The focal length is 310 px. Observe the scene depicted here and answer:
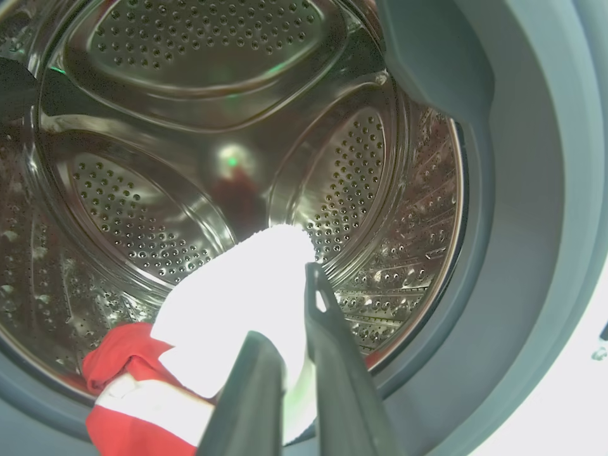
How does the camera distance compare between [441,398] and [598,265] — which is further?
[441,398]

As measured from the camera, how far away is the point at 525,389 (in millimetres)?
133

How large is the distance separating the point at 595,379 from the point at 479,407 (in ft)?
0.190

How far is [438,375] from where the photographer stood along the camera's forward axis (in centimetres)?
17.7

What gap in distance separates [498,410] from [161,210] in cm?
40.7

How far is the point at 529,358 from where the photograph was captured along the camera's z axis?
0.430 ft

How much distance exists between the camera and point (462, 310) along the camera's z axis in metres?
0.174

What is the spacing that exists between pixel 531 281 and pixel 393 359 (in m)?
0.120

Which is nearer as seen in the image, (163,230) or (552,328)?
(552,328)

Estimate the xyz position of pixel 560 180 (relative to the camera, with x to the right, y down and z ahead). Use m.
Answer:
(0.088, -0.016, 0.104)

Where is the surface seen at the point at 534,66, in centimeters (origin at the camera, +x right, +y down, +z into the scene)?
(7.0, -4.9, 9.3)

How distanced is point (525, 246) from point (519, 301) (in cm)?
2.6

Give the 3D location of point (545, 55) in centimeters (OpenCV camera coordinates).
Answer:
(7.0, -5.0, 8.8)

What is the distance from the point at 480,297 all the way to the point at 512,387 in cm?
4.4

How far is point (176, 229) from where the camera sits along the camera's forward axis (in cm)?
41.7

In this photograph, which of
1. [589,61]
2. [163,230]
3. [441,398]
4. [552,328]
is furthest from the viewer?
[163,230]

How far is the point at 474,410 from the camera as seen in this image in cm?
15.1

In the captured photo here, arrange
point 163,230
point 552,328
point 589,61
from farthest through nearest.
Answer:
1. point 163,230
2. point 552,328
3. point 589,61

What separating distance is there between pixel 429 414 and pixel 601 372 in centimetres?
8.7

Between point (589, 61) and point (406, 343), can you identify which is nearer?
point (589, 61)

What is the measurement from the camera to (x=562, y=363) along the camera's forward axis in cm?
12.9

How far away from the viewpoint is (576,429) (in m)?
0.157

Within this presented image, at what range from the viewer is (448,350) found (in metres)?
0.177
